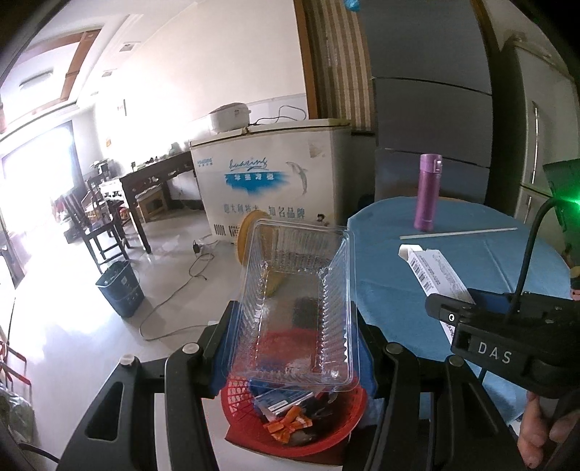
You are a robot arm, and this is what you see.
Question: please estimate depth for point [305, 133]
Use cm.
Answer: About 103.6cm from the camera.

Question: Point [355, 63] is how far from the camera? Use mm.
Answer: 1186mm, roughly.

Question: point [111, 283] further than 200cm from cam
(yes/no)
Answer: No

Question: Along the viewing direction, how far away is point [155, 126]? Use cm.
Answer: The depth is 229.8cm.

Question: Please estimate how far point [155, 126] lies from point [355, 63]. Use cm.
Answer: The distance is about 260.1cm.

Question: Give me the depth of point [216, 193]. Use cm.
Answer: Point [216, 193] sits about 153.0cm away.

